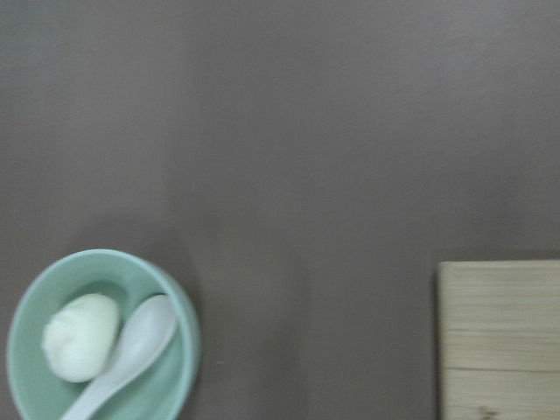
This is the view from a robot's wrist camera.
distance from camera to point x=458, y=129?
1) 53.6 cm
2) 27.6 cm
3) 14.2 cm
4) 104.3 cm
2) 27.6 cm

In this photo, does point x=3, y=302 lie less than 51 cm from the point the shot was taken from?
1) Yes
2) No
1) Yes

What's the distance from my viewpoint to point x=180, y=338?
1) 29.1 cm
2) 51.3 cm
1) 29.1 cm

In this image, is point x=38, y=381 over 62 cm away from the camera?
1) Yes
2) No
2) No

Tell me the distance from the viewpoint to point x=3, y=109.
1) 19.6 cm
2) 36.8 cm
2) 36.8 cm

